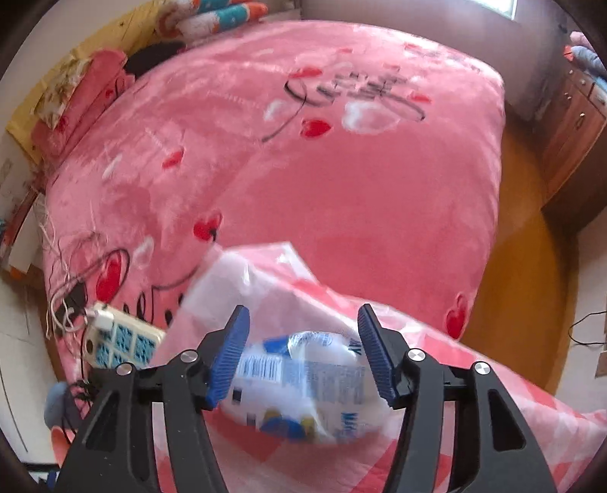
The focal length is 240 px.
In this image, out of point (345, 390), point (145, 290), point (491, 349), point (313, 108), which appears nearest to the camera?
point (345, 390)

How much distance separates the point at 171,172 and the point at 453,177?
46.9 cm

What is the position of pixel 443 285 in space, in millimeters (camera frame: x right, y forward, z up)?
(155, 226, -43)

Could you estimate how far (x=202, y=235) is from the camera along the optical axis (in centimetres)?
29.2

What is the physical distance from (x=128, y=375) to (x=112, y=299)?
0.330 m

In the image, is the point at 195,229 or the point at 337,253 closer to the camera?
the point at 337,253

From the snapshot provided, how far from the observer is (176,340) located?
0.449 ft

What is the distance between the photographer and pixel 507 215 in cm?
26.4

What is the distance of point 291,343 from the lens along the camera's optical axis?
10.7cm

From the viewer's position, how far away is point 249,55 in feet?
2.012

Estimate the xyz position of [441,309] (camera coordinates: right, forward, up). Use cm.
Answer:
(14.8, 21.6, -6.8)

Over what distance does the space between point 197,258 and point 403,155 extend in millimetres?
314

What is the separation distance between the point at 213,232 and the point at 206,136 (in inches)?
9.39

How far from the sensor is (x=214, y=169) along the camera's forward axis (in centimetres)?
34.8

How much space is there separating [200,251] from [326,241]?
0.524 ft

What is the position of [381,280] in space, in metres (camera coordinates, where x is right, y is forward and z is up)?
(0.082, 0.236, -0.036)

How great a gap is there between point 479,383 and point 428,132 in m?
0.388

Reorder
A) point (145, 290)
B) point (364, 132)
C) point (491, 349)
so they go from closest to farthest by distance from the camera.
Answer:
point (491, 349)
point (145, 290)
point (364, 132)

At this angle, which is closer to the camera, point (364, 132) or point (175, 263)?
point (175, 263)

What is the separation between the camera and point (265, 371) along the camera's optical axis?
98 millimetres

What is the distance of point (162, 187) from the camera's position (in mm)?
357

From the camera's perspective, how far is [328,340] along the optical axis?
110 millimetres

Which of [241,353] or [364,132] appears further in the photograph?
[364,132]
